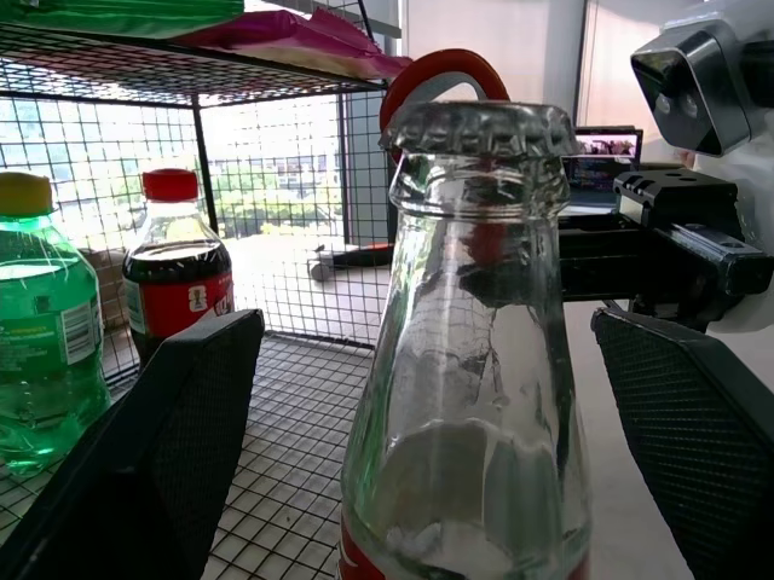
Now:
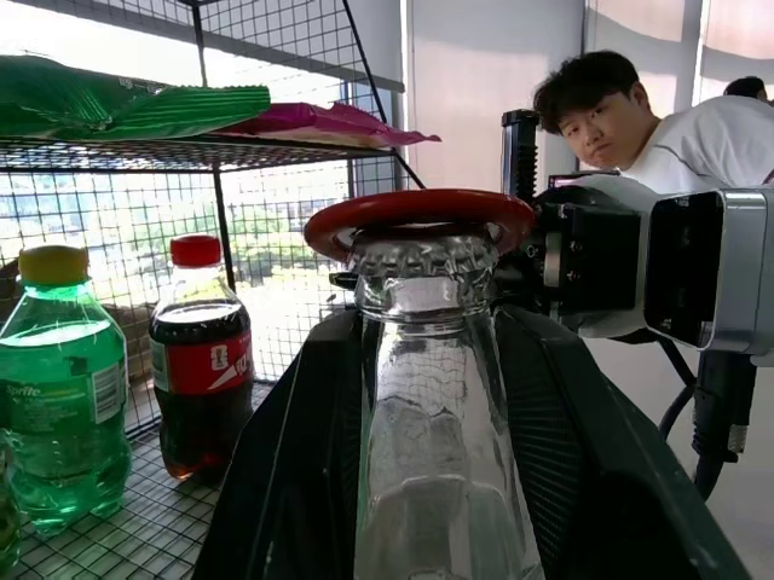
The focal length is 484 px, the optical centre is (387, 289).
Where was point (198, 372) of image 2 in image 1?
[176, 313]
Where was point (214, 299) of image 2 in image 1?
[193, 239]
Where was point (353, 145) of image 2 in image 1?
[341, 74]
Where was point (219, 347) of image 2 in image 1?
[197, 288]
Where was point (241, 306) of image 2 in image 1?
[220, 244]
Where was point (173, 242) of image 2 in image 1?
[146, 174]
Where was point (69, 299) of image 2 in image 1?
[32, 232]
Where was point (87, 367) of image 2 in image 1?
[55, 305]
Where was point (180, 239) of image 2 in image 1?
[154, 172]
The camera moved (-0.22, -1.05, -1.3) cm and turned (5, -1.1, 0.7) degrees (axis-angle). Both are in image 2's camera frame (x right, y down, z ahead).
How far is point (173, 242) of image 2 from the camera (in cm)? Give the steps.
Match in image 1: (146, 174)
Lens distortion: small
Without the rotation = (146, 174) rotated by (-5, 1.1, -0.7) degrees = (160, 221)
Parallax in y = 221 - 242 = -21 px
Pixels from centre = 221 - 289 = -68 px
Depth = (focal length * move down - pixels from centre * move ahead) / parallax = (484 * (-1.05) - (-68) * (-1.3)) / (-21) = (-508.2 - 88.4) / (-21) = -596.6 / (-21) = 28.4 cm
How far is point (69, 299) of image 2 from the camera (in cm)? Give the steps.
Match in image 1: (32, 232)
Lens distortion: small
Without the rotation = (32, 232) rotated by (-5, 1.1, -0.7) degrees = (48, 279)
Parallax in x = 48 - 69 = -21 px
Pixels from centre = 48 - 387 = -339 px
Depth = (focal length * move right - pixels from centre * move ahead) / parallax = (484 * (-0.22) - (-339) * (-1.3)) / (-21) = (-106.48 - 440.7) / (-21) = -547.18 / (-21) = 26.1 cm
